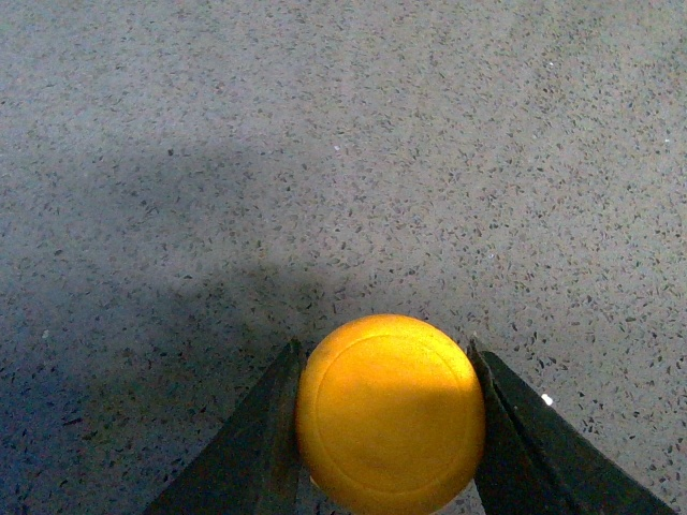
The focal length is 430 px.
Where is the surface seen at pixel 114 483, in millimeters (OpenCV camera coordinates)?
(-70, 67, 130)

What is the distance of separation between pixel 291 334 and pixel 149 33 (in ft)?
0.604

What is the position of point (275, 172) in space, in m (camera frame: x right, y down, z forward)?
(-0.030, -0.040, 0.187)

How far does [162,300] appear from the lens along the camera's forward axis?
15.7 cm

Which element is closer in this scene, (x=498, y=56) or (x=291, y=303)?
(x=291, y=303)

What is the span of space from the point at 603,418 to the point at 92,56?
278 mm

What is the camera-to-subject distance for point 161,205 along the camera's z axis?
0.578 ft

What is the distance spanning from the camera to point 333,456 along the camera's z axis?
82 millimetres

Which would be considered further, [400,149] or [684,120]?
[684,120]

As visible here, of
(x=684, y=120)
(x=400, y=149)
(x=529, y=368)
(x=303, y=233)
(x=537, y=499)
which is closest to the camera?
(x=537, y=499)

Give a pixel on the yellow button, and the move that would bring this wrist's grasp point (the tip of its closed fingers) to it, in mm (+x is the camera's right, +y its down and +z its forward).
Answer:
(389, 413), offset (0, 8, -18)

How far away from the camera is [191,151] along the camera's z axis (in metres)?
0.190

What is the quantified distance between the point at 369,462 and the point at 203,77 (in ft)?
0.655

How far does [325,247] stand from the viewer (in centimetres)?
17.1

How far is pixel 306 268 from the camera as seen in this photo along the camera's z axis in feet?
0.545

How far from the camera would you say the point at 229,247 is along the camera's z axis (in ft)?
0.554

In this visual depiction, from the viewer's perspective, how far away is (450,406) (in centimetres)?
8.3

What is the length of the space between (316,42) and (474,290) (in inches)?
6.23
